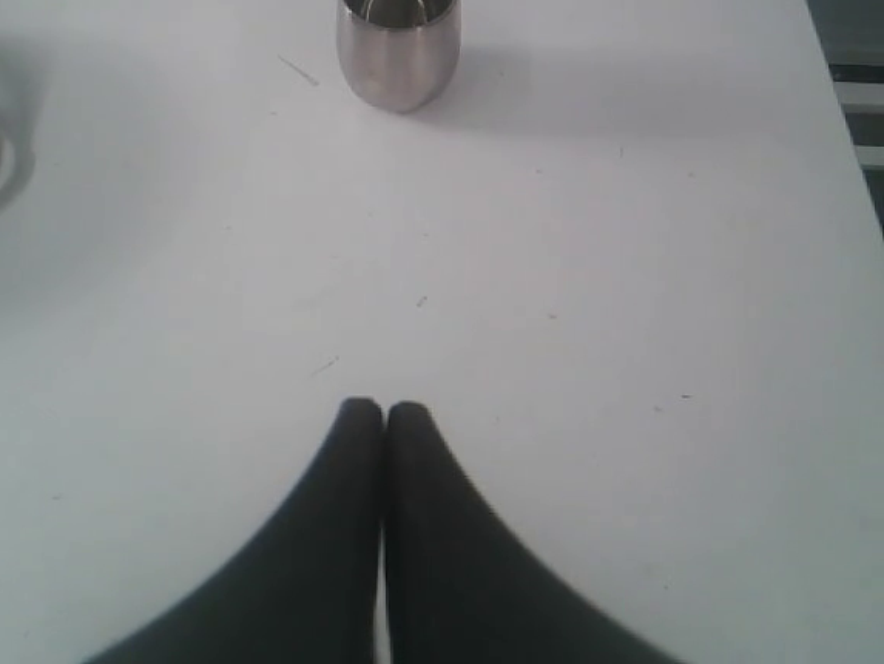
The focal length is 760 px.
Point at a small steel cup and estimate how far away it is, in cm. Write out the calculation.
Position in the image: (398, 37)
Opposite edges: (338, 30), (460, 30)
Apparent size = 460 - 338 = 122 px
Actual size ~ 7.0 cm
Depth = focal length * actual size / apparent size = 760 * 7.0 / 122 = 43.6 cm
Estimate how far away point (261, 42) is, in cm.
50.7
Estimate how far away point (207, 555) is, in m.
0.348
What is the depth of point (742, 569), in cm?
34.2
